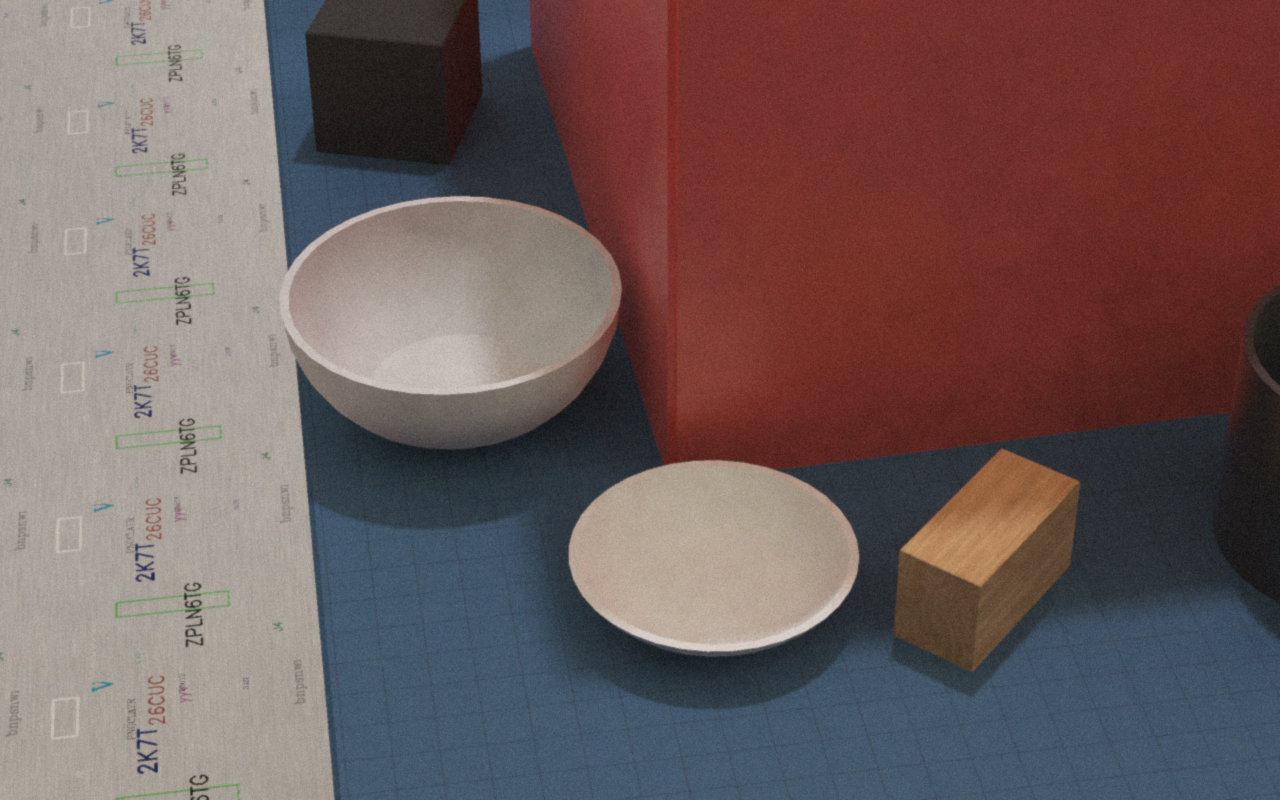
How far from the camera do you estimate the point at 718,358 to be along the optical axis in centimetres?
86.4

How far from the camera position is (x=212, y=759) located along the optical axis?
181.4 cm

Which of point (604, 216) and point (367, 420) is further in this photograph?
point (604, 216)

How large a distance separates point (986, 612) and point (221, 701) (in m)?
1.131

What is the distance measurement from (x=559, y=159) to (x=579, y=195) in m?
0.030

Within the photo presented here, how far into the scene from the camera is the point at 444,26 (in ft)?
3.367

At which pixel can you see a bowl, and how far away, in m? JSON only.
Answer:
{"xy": [713, 557], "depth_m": 0.856}

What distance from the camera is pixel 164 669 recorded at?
1885 mm

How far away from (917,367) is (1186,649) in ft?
0.427

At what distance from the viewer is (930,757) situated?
0.791 metres

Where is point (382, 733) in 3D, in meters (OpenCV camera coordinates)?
(-0.077, 0.100, 0.800)

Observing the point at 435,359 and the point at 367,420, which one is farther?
the point at 435,359

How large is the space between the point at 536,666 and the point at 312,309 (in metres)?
0.171

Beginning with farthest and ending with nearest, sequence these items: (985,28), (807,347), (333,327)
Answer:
1. (333,327)
2. (807,347)
3. (985,28)

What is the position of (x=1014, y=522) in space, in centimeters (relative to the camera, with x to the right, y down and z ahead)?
(11.5, 3.8, 82.0)

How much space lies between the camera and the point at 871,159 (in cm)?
82.8

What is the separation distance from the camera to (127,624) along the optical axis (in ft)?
6.306

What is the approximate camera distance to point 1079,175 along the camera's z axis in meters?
0.847
